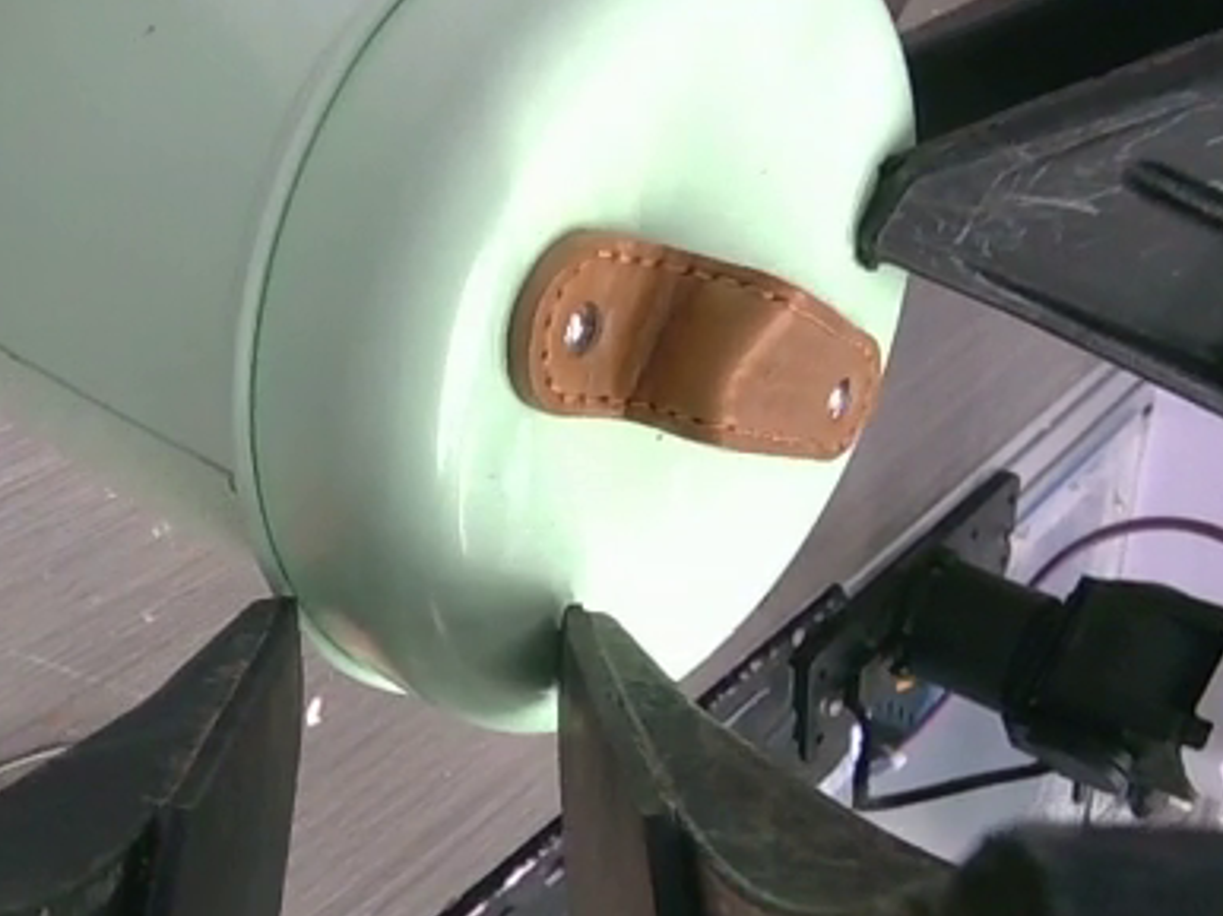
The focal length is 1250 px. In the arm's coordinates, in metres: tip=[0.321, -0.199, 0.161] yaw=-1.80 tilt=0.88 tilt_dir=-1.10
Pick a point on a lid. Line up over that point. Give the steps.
Lid: pixel (657, 64)
Going straight down, the gripper lands at: (417, 625)
Offset right in the image ≈ 0.016 m
Offset up in the image ≈ 0.064 m
Image right, in the arm's axes = (cos(yaw), sin(yaw)) = (cos(-1.80), sin(-1.80)) = (-0.227, -0.974)
Image up, in the arm's axes = (-sin(yaw), cos(yaw)) = (0.974, -0.227)
Move = offset right × image right + offset up × image up = 0.016 × (-0.227, -0.974) + 0.064 × (0.974, -0.227) = (0.059, -0.030) m
Target = tip + move = (0.321, -0.199) + (0.059, -0.030) = (0.380, -0.229) m
Length of the move = √(0.059² + (-0.030)²) = 0.066 m
Lined up already (within 0.02 m)? 0.066 ≥ 0.02, so no
